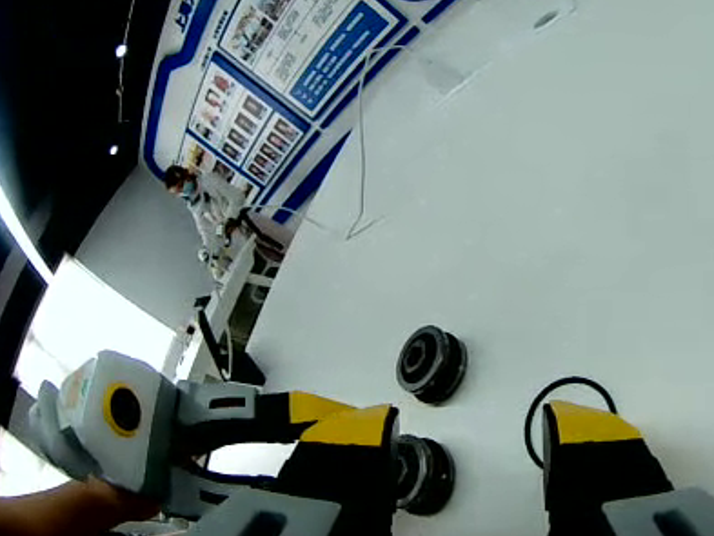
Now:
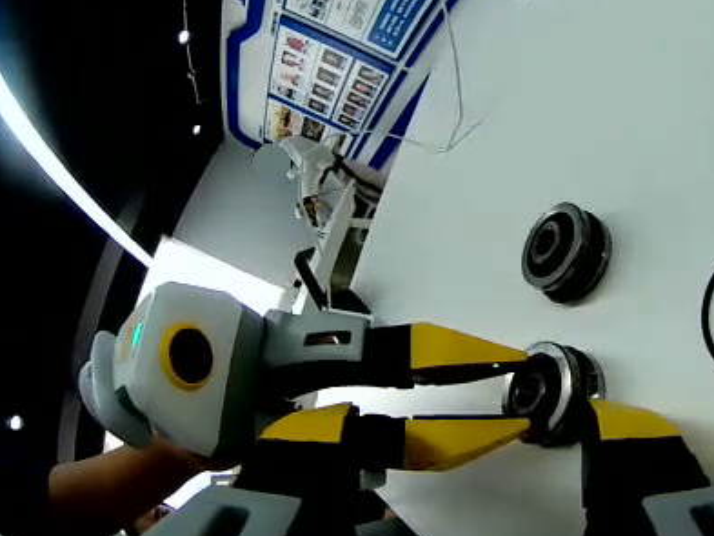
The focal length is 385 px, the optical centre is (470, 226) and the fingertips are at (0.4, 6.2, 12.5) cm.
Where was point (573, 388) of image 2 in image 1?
[427, 471]
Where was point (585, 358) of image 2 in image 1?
[439, 449]
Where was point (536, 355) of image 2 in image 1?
[402, 443]
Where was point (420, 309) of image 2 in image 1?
[308, 383]
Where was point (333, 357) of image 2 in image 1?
[232, 416]
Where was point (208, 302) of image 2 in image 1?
[137, 370]
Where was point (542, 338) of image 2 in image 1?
[406, 431]
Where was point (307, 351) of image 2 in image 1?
[212, 412]
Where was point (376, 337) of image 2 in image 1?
[266, 401]
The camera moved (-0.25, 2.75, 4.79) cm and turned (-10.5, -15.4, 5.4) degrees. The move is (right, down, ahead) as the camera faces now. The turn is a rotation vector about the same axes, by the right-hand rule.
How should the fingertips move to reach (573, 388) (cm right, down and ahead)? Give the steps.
Same point in image 1: (427, 471)
Lens distortion: too large to triangulate
Depth ~ 12.6 cm
Right of the camera ~ 3.7 cm
Down from the camera ~ 5.8 cm
Offset = (right, down, depth) - fingertips = (3.7, 5.8, 12.6) - (0.4, 6.2, 12.5) = (3.3, -0.4, 0.1) cm
Is that point where the fingertips would close? maybe
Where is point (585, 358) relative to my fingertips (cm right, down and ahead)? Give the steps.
Same point in image 1: (439, 449)
Lens distortion: too large to triangulate
Depth ~ 13.9 cm
Right of the camera ~ 4.5 cm
Down from the camera ~ 5.2 cm
Offset = (right, down, depth) - fingertips = (4.5, 5.2, 13.9) - (0.4, 6.2, 12.5) = (4.1, -1.0, 1.4) cm
Is that point where the fingertips would close? maybe
